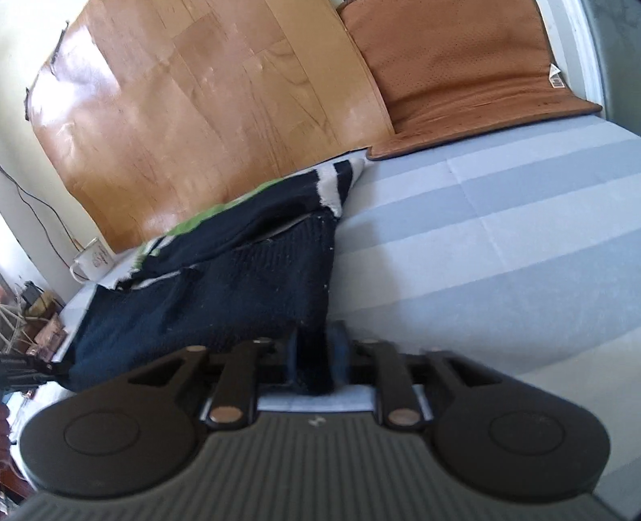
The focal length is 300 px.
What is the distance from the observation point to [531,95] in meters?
0.288

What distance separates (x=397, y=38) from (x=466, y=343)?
1.268 ft

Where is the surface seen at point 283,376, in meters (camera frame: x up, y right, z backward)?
(-0.036, -0.011, -0.088)

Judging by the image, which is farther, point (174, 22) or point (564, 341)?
point (174, 22)

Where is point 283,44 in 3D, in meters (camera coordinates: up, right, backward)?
(0.312, -0.052, -0.352)

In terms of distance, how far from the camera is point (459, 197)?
21.5cm

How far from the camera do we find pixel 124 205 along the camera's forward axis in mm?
578

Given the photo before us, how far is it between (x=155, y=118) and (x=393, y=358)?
579mm

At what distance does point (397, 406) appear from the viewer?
0.059m

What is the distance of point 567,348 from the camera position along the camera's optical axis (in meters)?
0.091

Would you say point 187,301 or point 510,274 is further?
point 187,301

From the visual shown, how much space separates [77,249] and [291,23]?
85.0cm

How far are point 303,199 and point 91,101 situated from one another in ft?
1.881

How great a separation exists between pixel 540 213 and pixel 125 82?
65.5cm

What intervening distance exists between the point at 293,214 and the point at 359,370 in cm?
18.9

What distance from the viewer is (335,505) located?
0.035 meters

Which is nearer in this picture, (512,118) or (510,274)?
(510,274)

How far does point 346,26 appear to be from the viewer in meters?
0.317

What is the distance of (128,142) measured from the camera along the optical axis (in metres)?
0.487

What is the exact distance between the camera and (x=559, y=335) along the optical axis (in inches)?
3.86

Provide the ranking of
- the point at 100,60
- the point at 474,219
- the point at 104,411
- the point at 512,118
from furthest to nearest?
the point at 100,60, the point at 512,118, the point at 474,219, the point at 104,411

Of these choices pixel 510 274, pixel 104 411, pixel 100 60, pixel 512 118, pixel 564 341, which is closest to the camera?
pixel 104 411

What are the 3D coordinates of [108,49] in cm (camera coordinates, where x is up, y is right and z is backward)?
(40.5, -40.7, -35.8)
